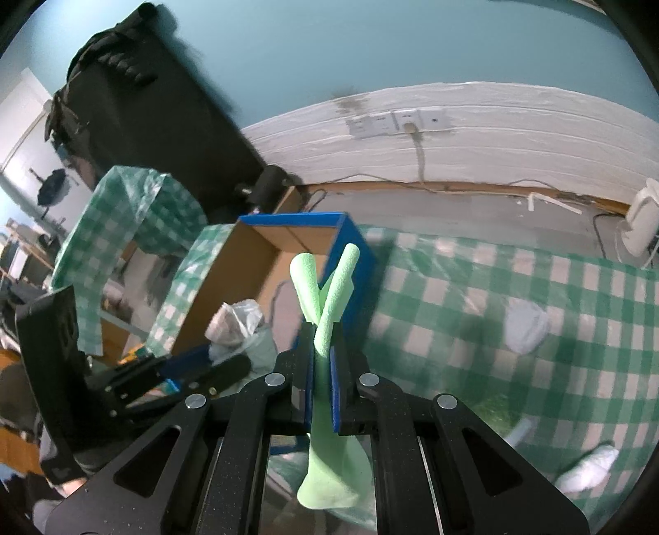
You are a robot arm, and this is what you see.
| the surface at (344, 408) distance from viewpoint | 6.8 centimeters |
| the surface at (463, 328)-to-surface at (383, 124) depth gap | 44.4 centimeters |
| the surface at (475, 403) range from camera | 22.7 centimeters |
